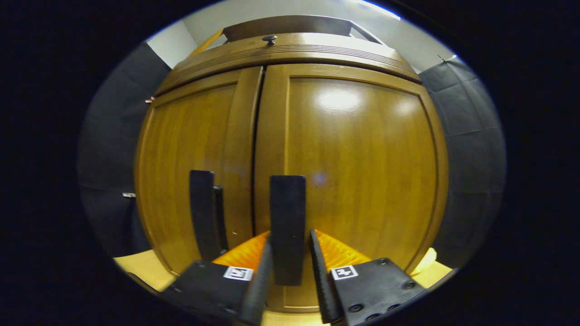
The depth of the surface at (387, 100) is 14.5 cm.
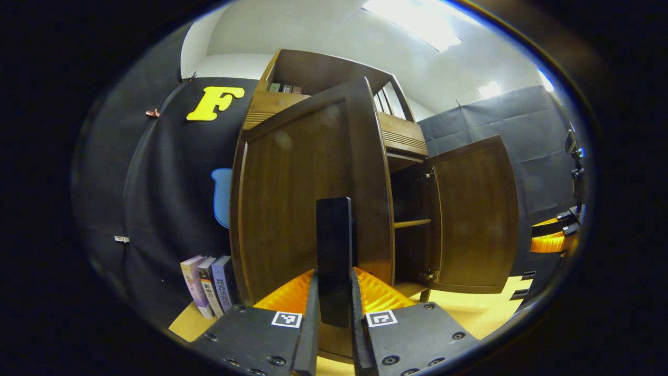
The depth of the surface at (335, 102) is 19.3 cm.
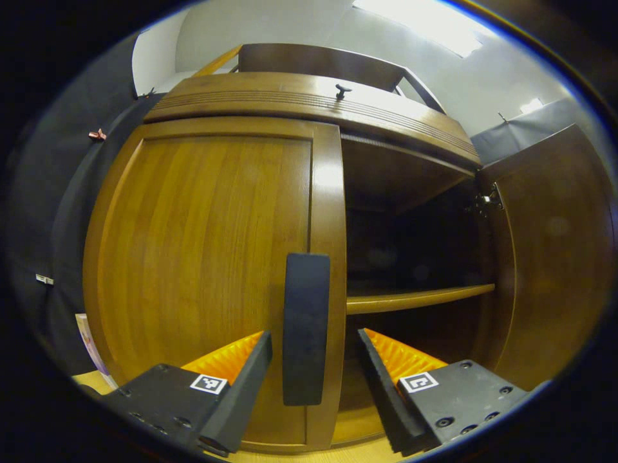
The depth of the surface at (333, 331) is 15.2 cm.
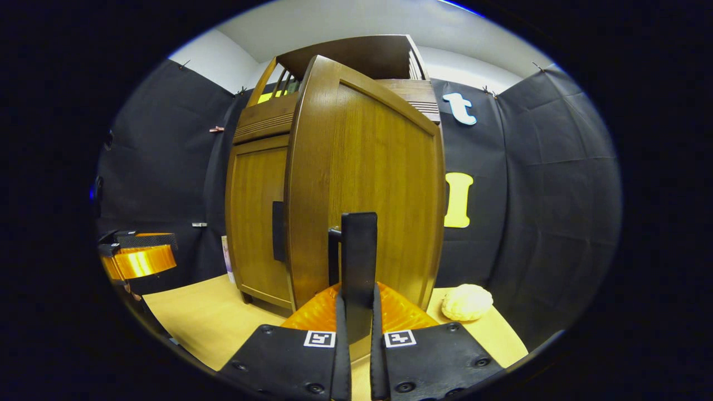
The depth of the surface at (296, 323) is 7.5 cm.
